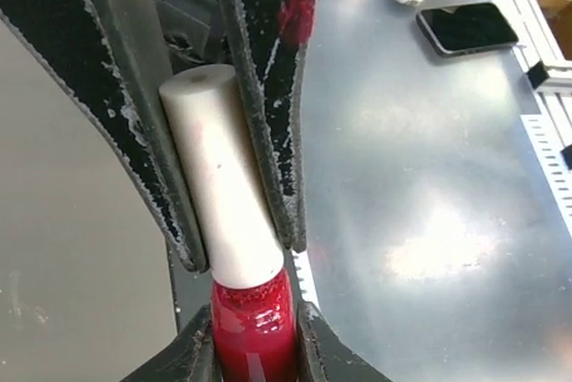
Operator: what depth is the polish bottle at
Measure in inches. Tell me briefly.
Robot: 4.2 in from the camera.
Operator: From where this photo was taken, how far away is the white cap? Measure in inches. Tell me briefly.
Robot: 3.2 in or so.
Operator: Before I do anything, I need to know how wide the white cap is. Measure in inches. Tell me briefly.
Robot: 0.5 in or so.
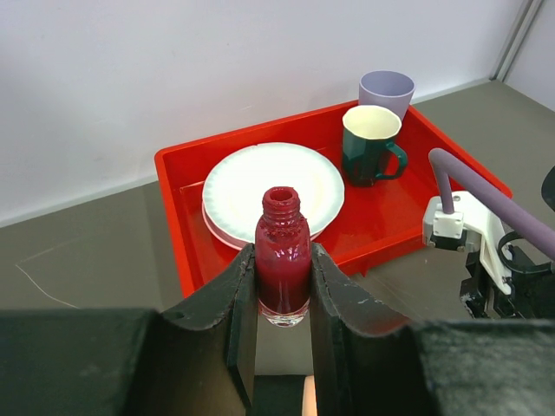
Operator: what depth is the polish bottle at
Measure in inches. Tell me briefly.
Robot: 4.4 in from the camera.
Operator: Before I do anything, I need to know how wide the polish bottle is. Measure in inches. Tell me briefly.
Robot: 0.8 in or so.
